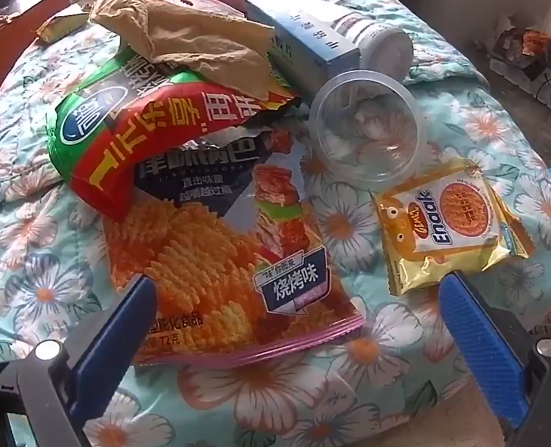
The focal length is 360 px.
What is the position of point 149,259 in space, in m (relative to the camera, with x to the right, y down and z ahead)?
(-0.077, 0.023, 0.207)

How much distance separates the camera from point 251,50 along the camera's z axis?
0.764 feet

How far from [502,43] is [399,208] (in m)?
1.300

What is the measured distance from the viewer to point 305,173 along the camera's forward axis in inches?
9.97

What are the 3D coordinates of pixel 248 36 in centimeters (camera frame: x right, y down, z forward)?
(-2.2, -13.9, 23.8)

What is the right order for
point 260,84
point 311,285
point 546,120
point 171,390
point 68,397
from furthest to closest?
point 546,120 → point 260,84 → point 311,285 → point 171,390 → point 68,397

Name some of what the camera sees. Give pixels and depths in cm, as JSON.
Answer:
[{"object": "chip bag", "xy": [234, 257], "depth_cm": 20.9}]

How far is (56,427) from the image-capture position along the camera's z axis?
49 millimetres

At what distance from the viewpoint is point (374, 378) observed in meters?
0.190

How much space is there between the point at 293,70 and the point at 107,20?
0.151 m

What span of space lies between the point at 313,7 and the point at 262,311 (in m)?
0.279

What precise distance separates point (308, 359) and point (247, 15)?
0.942 feet

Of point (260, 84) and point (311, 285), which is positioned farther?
point (260, 84)

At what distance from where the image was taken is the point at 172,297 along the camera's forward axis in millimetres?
195

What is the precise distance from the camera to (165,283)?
0.199 m

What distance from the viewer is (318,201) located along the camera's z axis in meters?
0.240

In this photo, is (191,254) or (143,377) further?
(191,254)

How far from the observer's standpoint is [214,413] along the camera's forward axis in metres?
0.175
